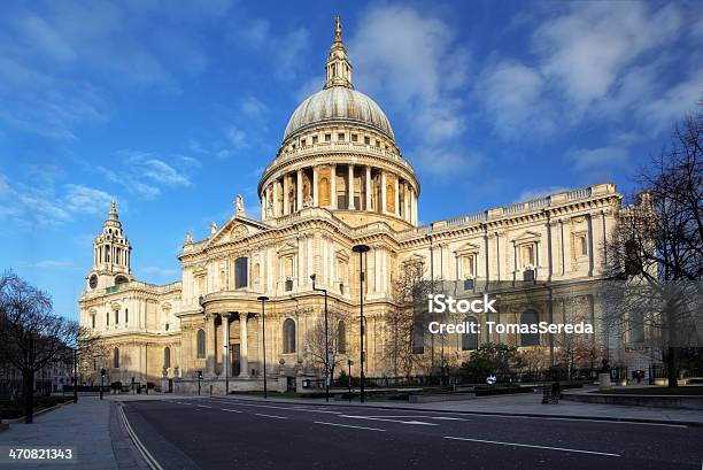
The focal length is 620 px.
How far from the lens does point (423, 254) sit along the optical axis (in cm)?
7294

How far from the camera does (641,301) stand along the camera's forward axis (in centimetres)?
3212

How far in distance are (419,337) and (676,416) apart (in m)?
41.6

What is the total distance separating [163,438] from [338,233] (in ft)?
170

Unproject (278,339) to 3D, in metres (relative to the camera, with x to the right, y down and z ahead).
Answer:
(-7.86, 11.26, 66.31)

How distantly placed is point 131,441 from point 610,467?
12686mm

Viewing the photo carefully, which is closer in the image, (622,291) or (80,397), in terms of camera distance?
(622,291)

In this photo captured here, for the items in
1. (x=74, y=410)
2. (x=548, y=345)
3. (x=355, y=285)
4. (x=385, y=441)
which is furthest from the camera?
(x=355, y=285)

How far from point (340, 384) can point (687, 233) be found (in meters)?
36.7

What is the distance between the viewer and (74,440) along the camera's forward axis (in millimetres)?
17562

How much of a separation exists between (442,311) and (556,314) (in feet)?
35.9

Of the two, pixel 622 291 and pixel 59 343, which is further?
pixel 59 343

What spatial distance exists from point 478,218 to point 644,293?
119 ft

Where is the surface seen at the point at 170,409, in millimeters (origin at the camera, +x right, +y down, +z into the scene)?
(-10491, 10124, 35688)

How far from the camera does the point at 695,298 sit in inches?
1193

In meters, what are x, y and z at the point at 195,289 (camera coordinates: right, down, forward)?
(-19.44, 6.74, 76.88)

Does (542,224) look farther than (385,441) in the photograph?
Yes

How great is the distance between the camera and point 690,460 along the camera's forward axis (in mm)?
10867

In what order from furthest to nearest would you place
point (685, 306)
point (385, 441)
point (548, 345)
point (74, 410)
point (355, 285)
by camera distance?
point (355, 285), point (548, 345), point (74, 410), point (685, 306), point (385, 441)

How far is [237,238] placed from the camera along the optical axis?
236 ft

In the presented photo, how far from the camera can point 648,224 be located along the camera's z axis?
107 feet

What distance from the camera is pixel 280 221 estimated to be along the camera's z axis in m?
69.3

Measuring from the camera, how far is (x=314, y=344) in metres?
61.0
